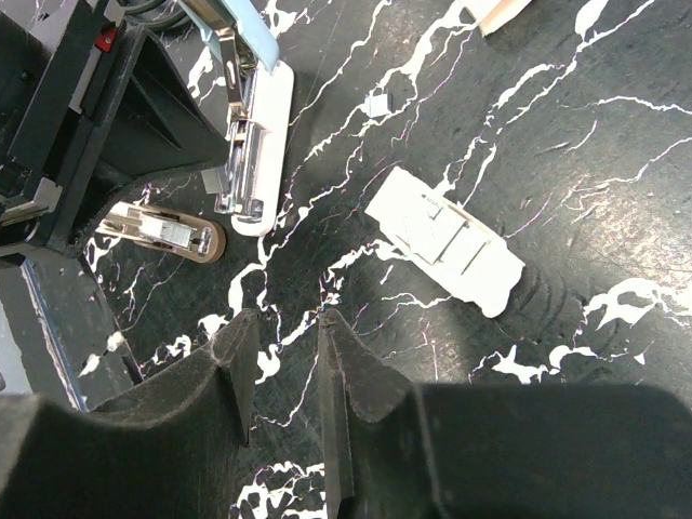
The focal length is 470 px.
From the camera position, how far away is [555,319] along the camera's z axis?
207 millimetres

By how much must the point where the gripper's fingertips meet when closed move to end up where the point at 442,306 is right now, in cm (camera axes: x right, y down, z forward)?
(6.5, 0.4, 8.2)

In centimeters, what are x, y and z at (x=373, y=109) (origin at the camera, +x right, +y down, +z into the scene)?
(1.4, -8.1, 25.5)

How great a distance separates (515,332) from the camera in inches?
8.40

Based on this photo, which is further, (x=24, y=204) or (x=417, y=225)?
(x=417, y=225)

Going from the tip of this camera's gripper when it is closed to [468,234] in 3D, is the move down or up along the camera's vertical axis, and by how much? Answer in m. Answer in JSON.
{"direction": "up", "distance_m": 0.031}

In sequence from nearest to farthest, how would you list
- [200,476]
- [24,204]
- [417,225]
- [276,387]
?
[200,476], [24,204], [417,225], [276,387]

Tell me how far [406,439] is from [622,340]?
0.19m

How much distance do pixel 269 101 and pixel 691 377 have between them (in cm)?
23.5

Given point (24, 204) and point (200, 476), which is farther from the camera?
point (24, 204)

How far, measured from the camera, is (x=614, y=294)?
0.646 feet

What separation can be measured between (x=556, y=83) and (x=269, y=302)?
184mm

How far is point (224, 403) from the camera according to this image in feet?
0.30

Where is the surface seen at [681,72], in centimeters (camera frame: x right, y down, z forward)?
(13.1, -7.3, 19.3)

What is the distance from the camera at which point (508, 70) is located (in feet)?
0.73

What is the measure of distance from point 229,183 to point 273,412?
135 mm

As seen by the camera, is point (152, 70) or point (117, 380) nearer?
point (152, 70)

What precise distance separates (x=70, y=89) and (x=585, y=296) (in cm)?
21.0

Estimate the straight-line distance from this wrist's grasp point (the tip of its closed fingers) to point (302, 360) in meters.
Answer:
0.12

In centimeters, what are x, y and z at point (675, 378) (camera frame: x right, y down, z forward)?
(12.4, 4.5, 18.6)

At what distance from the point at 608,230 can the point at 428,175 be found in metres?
0.08

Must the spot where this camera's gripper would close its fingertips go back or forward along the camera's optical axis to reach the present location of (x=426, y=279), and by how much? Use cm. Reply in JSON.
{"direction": "forward", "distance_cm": 8.6}

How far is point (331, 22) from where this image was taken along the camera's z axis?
0.27 m

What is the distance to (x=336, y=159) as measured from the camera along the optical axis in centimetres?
26.4

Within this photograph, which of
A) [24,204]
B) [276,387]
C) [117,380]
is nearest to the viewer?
[24,204]

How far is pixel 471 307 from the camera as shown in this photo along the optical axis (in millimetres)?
223

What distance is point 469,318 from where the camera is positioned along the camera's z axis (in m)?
0.22
